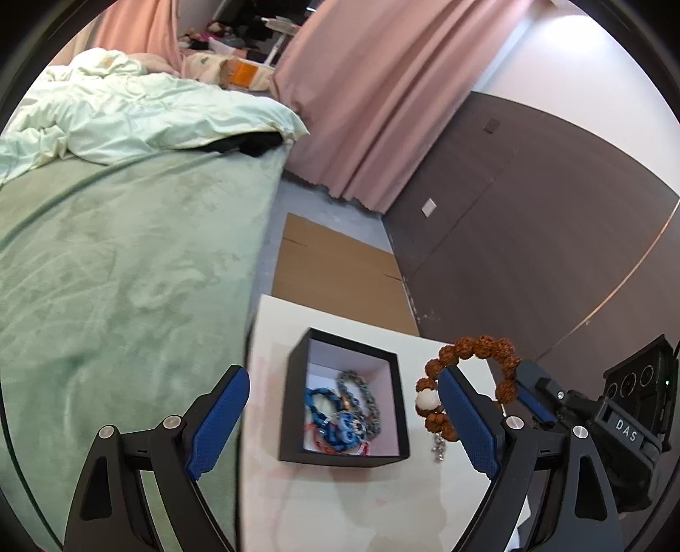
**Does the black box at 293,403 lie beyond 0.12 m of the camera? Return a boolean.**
True

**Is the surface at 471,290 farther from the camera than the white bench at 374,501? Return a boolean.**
True

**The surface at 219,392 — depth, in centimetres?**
Maybe 8.4 cm.

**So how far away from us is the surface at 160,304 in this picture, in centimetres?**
The surface at 160,304 sits about 22.5 cm away.

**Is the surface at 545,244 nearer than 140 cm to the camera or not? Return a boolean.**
True

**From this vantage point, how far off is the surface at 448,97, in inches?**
Somewhere near 43.2 in.

